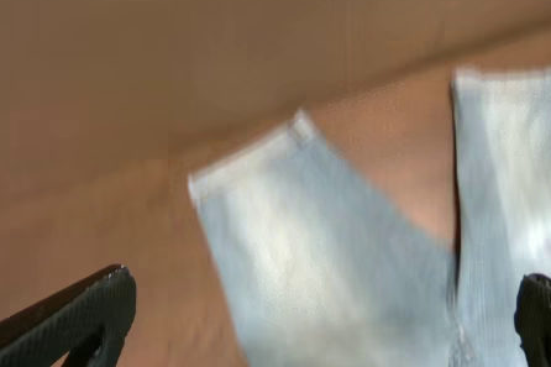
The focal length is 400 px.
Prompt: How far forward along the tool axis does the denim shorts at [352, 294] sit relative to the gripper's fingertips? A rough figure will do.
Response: 11 inches ahead.

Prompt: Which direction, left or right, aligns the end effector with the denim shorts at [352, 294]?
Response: Right, as far as I can tell.

